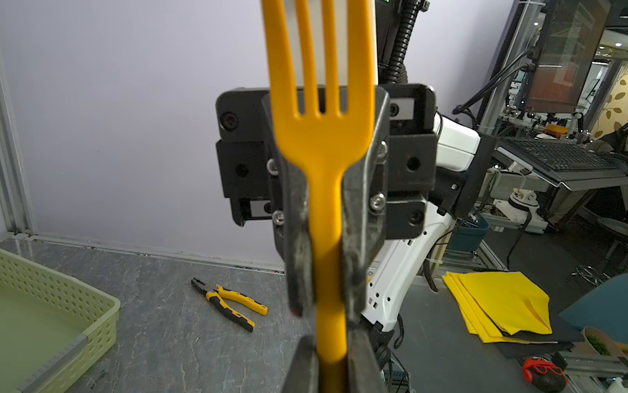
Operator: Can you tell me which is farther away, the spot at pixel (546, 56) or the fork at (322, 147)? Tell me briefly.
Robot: The spot at pixel (546, 56) is more distant.
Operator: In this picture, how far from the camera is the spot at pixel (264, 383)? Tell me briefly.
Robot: Roughly 523 mm.
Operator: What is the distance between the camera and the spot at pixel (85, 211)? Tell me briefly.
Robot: It's 750 mm away.
